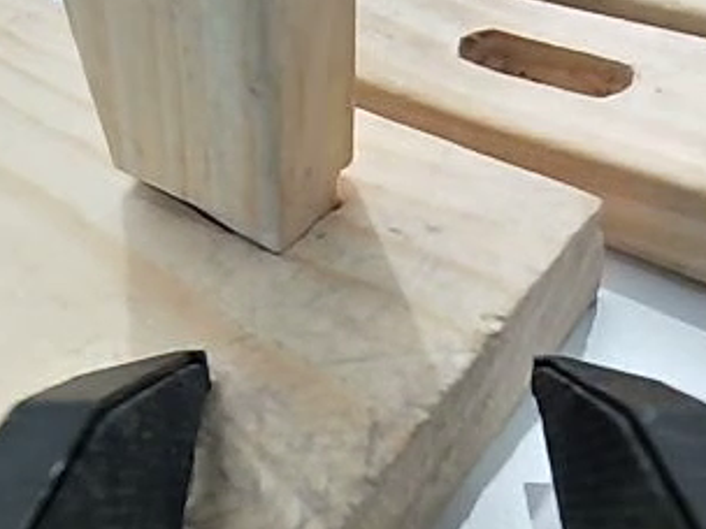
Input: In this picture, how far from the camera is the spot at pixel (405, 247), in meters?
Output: ~0.105 m
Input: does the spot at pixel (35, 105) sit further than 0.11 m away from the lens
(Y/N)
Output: Y
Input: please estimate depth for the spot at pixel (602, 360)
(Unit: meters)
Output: ~0.117 m
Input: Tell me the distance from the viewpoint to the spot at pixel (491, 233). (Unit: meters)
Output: ~0.108 m
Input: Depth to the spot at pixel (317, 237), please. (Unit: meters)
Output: ~0.109 m
